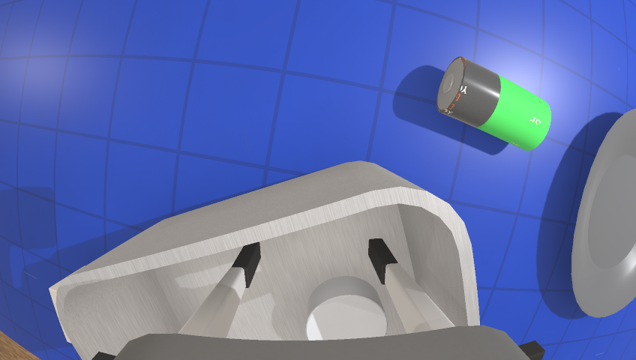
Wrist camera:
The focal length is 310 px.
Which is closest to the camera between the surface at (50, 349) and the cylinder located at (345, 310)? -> That's the cylinder located at (345, 310).
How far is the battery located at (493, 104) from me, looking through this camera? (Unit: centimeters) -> It's about 13.6 centimeters away.
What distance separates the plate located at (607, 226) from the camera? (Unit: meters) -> Roughly 0.175 meters from the viewpoint.
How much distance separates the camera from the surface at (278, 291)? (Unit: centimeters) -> It's 18.1 centimeters away.
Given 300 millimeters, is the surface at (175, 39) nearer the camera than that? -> yes
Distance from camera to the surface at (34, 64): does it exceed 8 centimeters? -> yes
